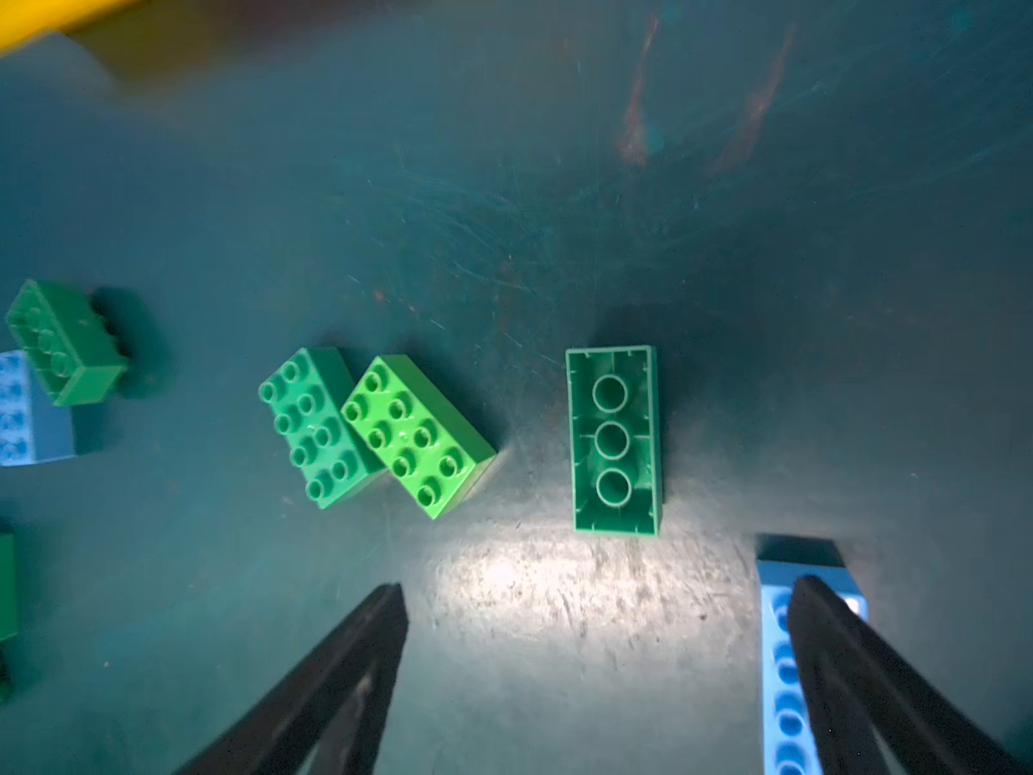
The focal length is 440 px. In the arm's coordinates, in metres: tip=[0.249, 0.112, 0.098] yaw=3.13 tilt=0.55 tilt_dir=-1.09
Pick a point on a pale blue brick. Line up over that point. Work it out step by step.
Pale blue brick: pixel (774, 664)
Spot straight below the gripper: (625, 512)
Gap right in the image ≈ 0.050 m
Gap up in the image ≈ -0.044 m
Image right, in the arm's axes = (cos(yaw), sin(yaw)) = (cos(3.13), sin(3.13)) = (-1.000, 0.012)
Image up, in the arm's axes = (-sin(yaw), cos(yaw)) = (-0.012, -1.000)
Move = gap right * image right + gap up * image up = 0.050 * (-1.000, 0.012) + (-0.044) * (-0.012, -1.000) = (-0.049, 0.045) m
Target = tip + move = (0.249, 0.112) + (-0.049, 0.045) = (0.200, 0.157) m
Distance to move = sqrt((-0.049)^2 + 0.045^2) = 0.067 m
Lined up before moving (within 0.02 m)? 0.067 >= 0.02, so no
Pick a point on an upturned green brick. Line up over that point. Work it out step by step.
Upturned green brick: pixel (613, 440)
Spot straight below the gripper: (625, 512)
Gap right in the image ≈ -0.004 m
Gap up in the image ≈ 0.024 m
Image right, in the arm's axes = (cos(yaw), sin(yaw)) = (cos(3.13), sin(3.13)) = (-1.000, 0.012)
Image up, in the arm's axes = (-sin(yaw), cos(yaw)) = (-0.012, -1.000)
Move = gap right * image right + gap up * image up = -0.004 * (-1.000, 0.012) + 0.024 * (-0.012, -1.000) = (0.004, -0.024) m
Target = tip + move = (0.249, 0.112) + (0.004, -0.024) = (0.253, 0.088) m
Distance to move = sqrt(0.004^2 + (-0.024)^2) = 0.024 m
Lined up before moving (within 0.02 m)? 0.024 >= 0.02, so no
